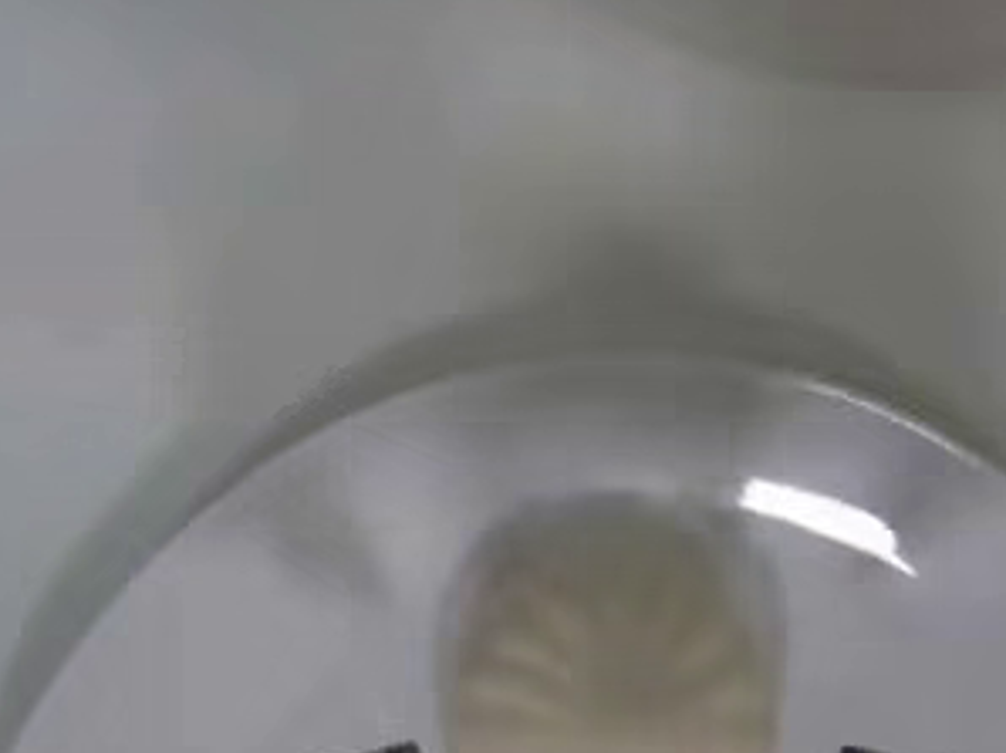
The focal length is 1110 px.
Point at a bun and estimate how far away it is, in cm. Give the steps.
Location: (612, 677)
Endpoints: (443, 682), (781, 682)
Span in pixels = 781 - 443 = 338 px
True span ≈ 7.7 cm
Distance from the camera = focal length * true span / span in pixels = 1110 * 7.7 / 338 = 25.3 cm
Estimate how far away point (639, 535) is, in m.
0.266
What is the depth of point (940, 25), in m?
0.304
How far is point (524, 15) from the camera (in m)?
0.288
